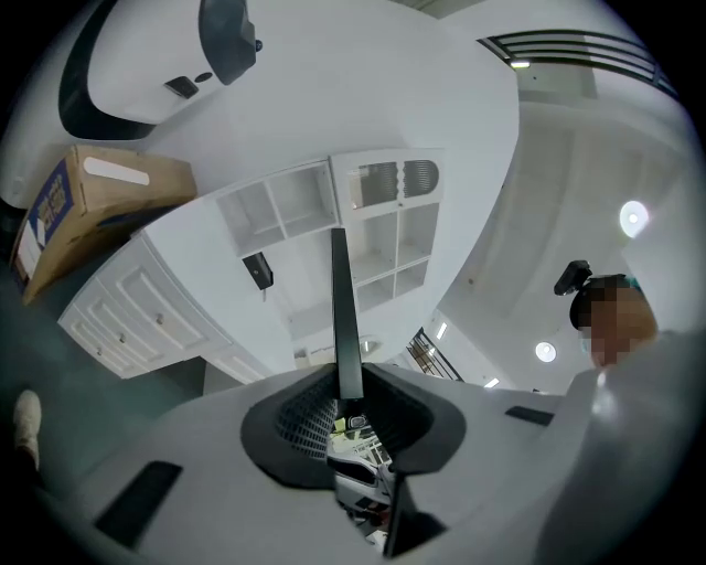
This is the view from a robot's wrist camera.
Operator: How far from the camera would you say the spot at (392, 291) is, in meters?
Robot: 1.163 m
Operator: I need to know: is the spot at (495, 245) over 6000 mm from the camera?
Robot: no
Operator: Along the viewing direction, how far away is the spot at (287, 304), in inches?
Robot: 44.8 in
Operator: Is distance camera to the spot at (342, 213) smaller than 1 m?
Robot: yes
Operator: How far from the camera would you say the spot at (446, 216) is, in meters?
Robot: 1.131 m
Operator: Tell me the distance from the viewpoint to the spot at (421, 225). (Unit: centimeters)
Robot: 103.3 cm
